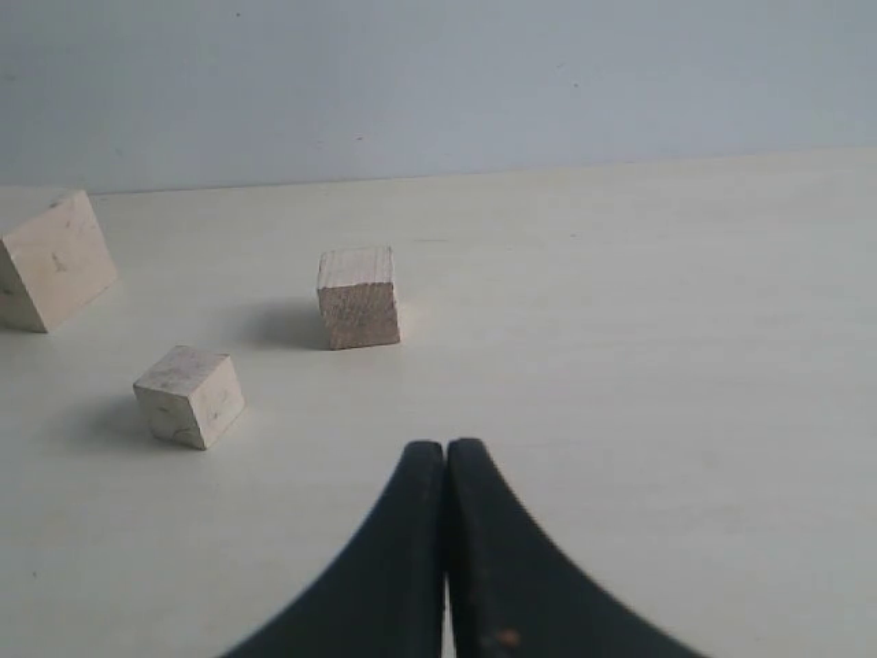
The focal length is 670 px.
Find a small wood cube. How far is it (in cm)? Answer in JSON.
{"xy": [56, 263], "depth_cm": 50.6}
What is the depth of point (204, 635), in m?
0.293
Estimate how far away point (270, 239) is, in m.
0.604
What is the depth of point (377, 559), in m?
0.079
